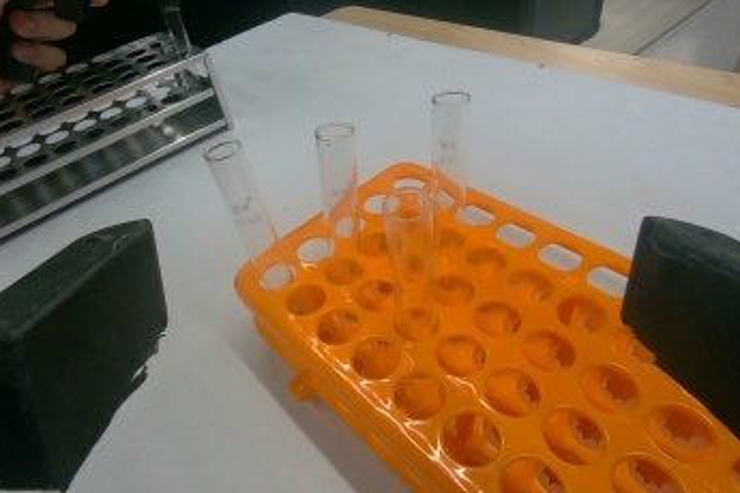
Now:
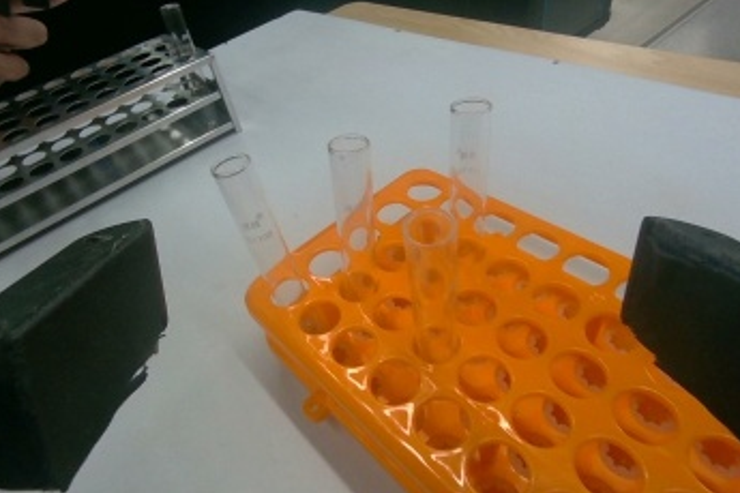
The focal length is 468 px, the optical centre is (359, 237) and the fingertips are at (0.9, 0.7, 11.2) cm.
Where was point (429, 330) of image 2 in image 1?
[410, 311]
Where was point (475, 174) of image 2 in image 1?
[455, 165]
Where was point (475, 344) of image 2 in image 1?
[453, 323]
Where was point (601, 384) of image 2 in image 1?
[571, 360]
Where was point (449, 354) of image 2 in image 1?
[428, 333]
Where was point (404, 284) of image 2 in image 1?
[387, 269]
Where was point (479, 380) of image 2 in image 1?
[458, 360]
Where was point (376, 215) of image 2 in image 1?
[362, 205]
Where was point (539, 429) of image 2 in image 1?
[513, 405]
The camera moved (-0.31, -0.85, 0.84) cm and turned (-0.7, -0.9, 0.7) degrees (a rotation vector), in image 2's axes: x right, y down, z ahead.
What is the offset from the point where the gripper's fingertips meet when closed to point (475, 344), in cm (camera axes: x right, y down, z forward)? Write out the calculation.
In image 1: (453, 323)
Lens distortion: small
Corrected for the turn = (453, 323) rotated by (0.7, 0.9, -0.7) degrees = (461, 316)
Disparity in y = 316 - 344 = -28 px
Pixels from centre = 316 - 237 = 79 px
Depth = (focal length * move down - pixels from centre * move ahead) / disparity = (468 * (-0.85) - 79 * 0.84) / (-28) = (-397.8 - 66.36) / (-28) = -464.16 / (-28) = 16.6 cm
Right of the camera = (x - centre x) * depth / focal length = (475 - 359) * 16.6 / 468 = 4.1 cm
Down from the camera = (y - centre y) * depth / focal length = (344 - 237) * 16.6 / 468 = 3.8 cm
From the fingertips = (right, down, depth) - fingertips = (4.1, 3.8, 16.6) - (0.9, 0.7, 11.2) = (3.2, 3.1, 5.4) cm
Between the fingers? no
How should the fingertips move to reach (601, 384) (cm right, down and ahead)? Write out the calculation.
In image 1: (571, 360)
Lens distortion: small
Corrected for the turn = (571, 360) rotated by (0.7, 0.9, -0.7) degrees = (581, 352)
Disparity in y = 352 - 384 = -32 px
Pixels from centre = 352 - 237 = 115 px
Depth = (focal length * move down - pixels from centre * move ahead) / disparity = (468 * (-0.85) - 115 * 0.84) / (-32) = (-397.8 - 96.6) / (-32) = -494.4 / (-32) = 15.4 cm
Right of the camera = (x - centre x) * depth / focal length = (601 - 359) * 15.4 / 468 = 8.0 cm
Down from the camera = (y - centre y) * depth / focal length = (384 - 237) * 15.4 / 468 = 4.8 cm
From the fingertips = (right, down, depth) - fingertips = (8.0, 4.8, 15.4) - (0.9, 0.7, 11.2) = (7.1, 4.1, 4.2) cm
Between the fingers? no
